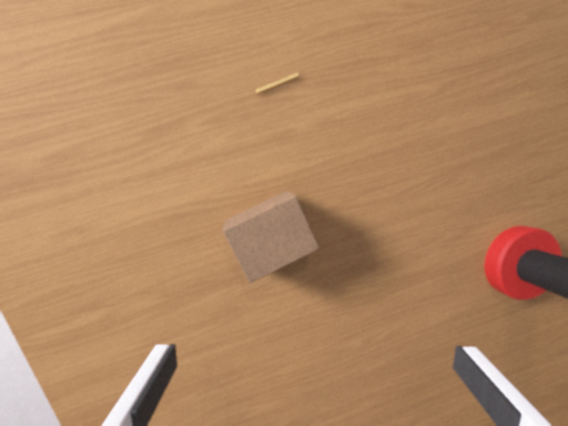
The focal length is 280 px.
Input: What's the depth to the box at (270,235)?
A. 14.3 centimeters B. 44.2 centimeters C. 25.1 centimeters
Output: C.
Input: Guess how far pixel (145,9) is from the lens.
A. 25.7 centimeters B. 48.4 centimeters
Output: A.
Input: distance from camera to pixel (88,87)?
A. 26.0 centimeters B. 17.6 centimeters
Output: A.
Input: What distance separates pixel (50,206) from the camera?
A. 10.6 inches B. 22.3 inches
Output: A.
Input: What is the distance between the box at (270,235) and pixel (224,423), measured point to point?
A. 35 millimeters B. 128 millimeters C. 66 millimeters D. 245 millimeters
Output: D.
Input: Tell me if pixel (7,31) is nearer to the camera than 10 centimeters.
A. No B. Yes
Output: A.
